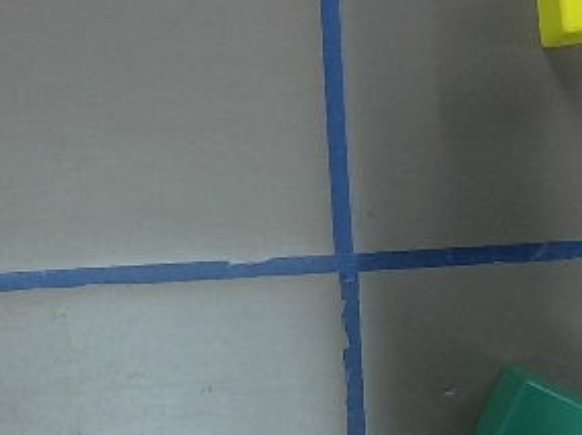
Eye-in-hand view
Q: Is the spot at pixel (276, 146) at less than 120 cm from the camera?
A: Yes.
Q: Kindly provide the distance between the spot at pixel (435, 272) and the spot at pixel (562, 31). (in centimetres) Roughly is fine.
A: 14 cm.
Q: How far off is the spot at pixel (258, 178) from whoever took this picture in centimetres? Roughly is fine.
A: 51 cm.
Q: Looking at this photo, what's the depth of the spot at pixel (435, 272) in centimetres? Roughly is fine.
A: 51 cm.
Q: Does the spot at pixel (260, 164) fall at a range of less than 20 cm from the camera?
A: No.
